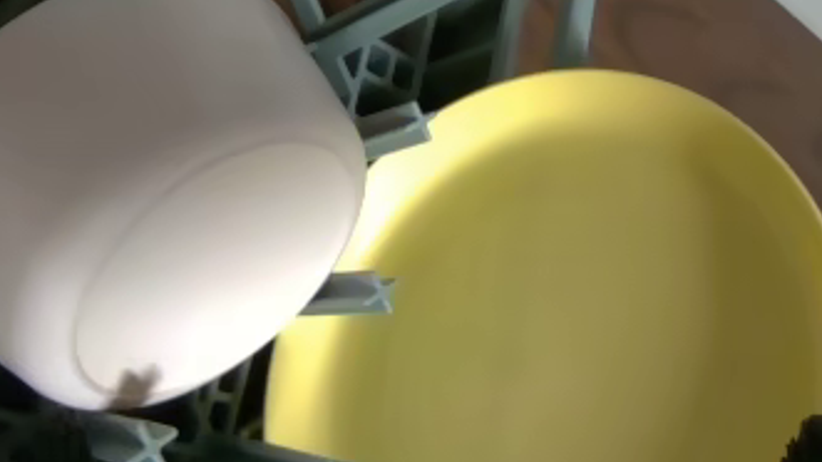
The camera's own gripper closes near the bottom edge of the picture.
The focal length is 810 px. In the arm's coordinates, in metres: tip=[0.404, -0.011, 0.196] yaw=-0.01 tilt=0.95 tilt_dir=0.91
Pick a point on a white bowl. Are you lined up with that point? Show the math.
White bowl: pixel (112, 180)
Spot straight below the gripper: (18, 397)
Offset right in the image ~ -0.012 m (measured parallel to the ground, though from here the point appears right of the landing spot)
Offset up in the image ~ 0.047 m
Image right, in the arm's axes = (cos(yaw), sin(yaw)) = (cos(-0.01), sin(-0.01)) = (1.000, -0.010)
Image up, in the arm's axes = (-sin(yaw), cos(yaw)) = (0.010, 1.000)
Move = offset right * image right + offset up * image up = -0.012 * (1.000, -0.010) + 0.047 * (0.010, 1.000) = (-0.012, 0.047) m
Target = tip + move = (0.404, -0.011) + (-0.012, 0.047) = (0.392, 0.036) m
Distance to move = sqrt((-0.012)**2 + 0.047**2) = 0.049 m
Lined up (within 0.02 m)? 0.049 >= 0.02, so no
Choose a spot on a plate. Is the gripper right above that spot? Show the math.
Plate: pixel (609, 319)
Spot straight below the gripper: (18, 397)
Offset right in the image ~ 0.136 m
Offset up in the image ~ 0.025 m
Image right, in the arm's axes = (cos(yaw), sin(yaw)) = (cos(-0.01), sin(-0.01)) = (1.000, -0.010)
Image up, in the arm's axes = (-sin(yaw), cos(yaw)) = (0.010, 1.000)
Move = offset right * image right + offset up * image up = 0.136 * (1.000, -0.010) + 0.025 * (0.010, 1.000) = (0.136, 0.024) m
Target = tip + move = (0.404, -0.011) + (0.136, 0.024) = (0.540, 0.013) m
Distance to move = sqrt(0.136**2 + 0.024**2) = 0.138 m
Lined up (within 0.02 m)? 0.138 >= 0.02, so no
